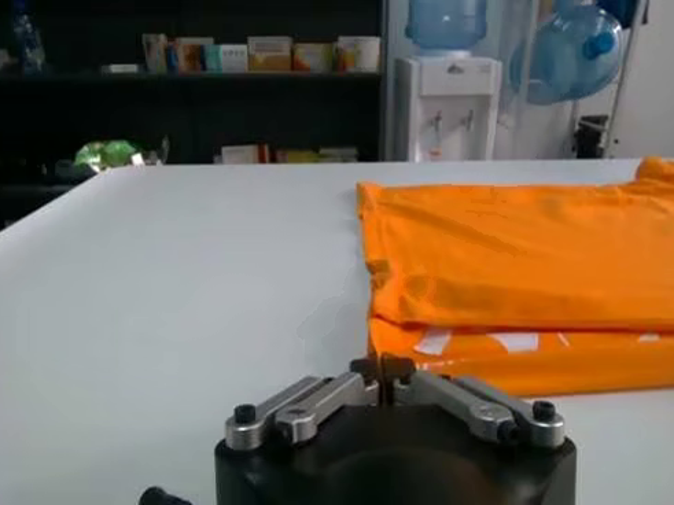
Is the surface at (85,126) further away from the camera than the surface at (501,28)?
Answer: Yes.
in the picture how much farther away the surface at (137,113) is than the surface at (199,173)
(Unit: m) Digits only.
Answer: 1.23
Give me the range from the camera to the surface at (32,282). (Unit: m) Digits only.
Answer: 0.32
Please estimate how far the surface at (32,282) lies from the surface at (137,113). (Unit: m) Digits only.
Answer: 1.68
